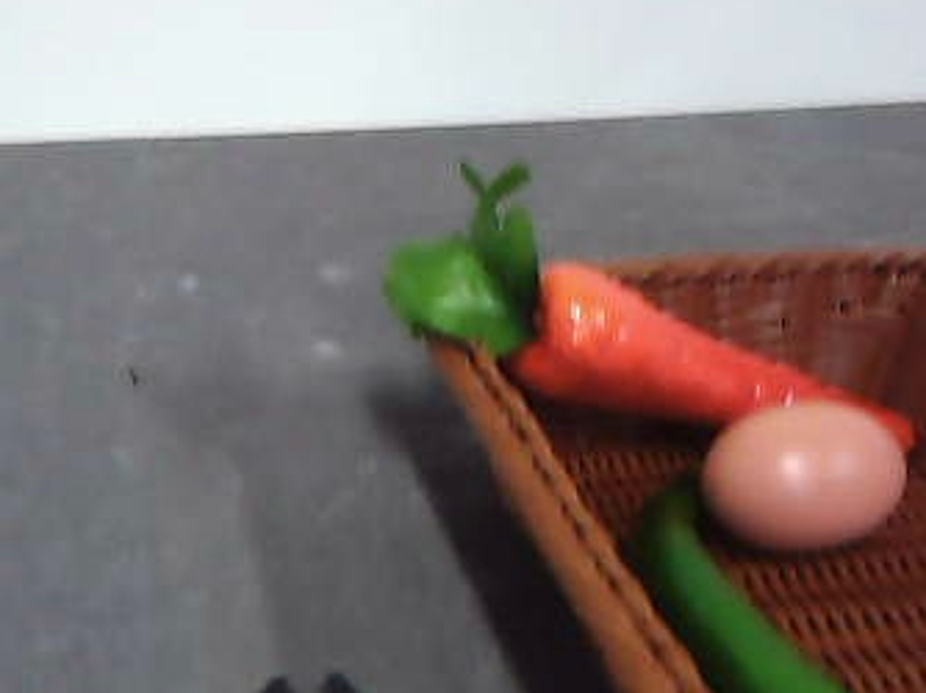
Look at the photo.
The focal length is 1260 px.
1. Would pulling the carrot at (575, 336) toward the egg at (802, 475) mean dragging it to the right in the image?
yes
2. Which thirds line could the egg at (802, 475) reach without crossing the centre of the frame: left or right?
right
